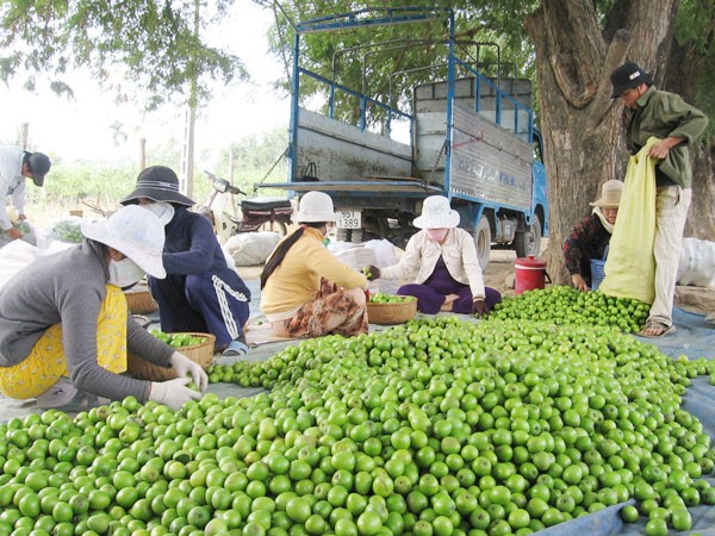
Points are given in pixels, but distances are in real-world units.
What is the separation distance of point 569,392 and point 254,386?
5.93ft

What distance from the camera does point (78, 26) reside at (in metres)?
6.43

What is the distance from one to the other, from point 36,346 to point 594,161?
5.83 metres

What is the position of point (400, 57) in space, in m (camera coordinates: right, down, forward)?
(0.76, -3.69, 10.24)

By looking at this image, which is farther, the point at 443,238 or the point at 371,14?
the point at 371,14

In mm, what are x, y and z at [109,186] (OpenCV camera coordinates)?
(-10512, -3454, 24672)

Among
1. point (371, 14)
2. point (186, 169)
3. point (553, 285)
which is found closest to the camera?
point (553, 285)

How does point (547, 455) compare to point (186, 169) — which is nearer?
point (547, 455)

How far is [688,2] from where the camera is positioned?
26.4 feet

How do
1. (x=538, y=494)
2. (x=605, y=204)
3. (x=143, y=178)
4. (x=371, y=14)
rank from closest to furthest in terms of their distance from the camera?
(x=538, y=494) → (x=143, y=178) → (x=605, y=204) → (x=371, y=14)

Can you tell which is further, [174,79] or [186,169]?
[186,169]

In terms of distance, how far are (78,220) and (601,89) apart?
6.44m

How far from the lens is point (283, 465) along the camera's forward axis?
1927mm

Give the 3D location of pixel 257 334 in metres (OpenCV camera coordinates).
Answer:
(-0.84, 0.56, 4.89)

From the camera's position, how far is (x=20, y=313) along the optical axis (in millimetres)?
2645

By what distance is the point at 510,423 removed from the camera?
7.34ft

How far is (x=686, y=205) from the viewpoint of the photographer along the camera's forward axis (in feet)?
16.1

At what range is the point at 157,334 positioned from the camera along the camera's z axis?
3.62 m

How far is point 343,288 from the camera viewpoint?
469 centimetres

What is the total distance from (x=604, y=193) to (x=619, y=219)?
755 millimetres

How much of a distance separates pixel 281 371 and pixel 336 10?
5893 millimetres

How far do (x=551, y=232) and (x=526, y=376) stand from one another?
4.87 m

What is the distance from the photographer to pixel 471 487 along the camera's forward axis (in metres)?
1.99
